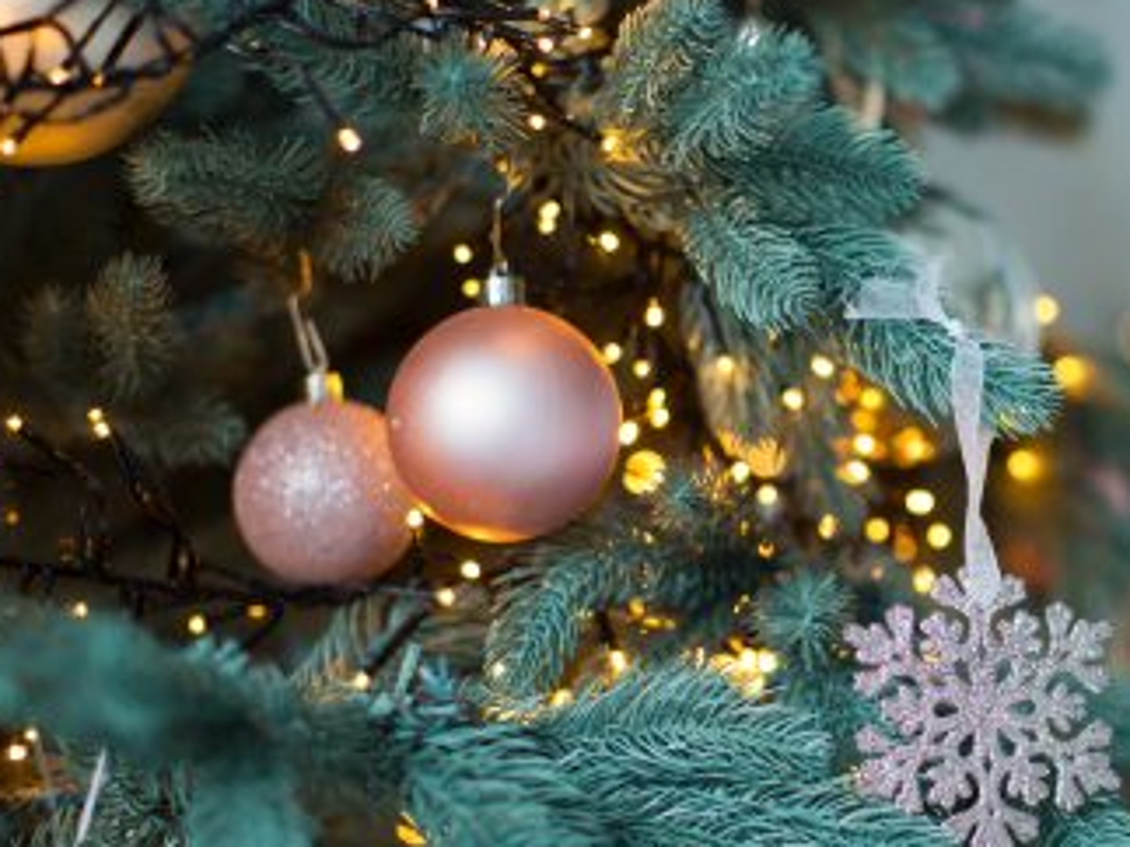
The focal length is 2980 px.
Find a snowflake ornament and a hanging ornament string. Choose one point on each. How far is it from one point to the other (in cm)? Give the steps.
Snowflake ornament: pixel (984, 712), depth ≈ 101.6 cm
Hanging ornament string: pixel (956, 397), depth ≈ 98.6 cm
Difference in the image plane ≈ 10.7 cm
Depth difference = 101.6 - 98.6 = 3.0 cm
Distance = √(difference in the image plane² + depth difference²) = √(10.7² + 3.0²) = 11.1 cm
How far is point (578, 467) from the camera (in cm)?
102.3
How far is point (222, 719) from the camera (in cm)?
87.3
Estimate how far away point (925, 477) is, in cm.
127.1
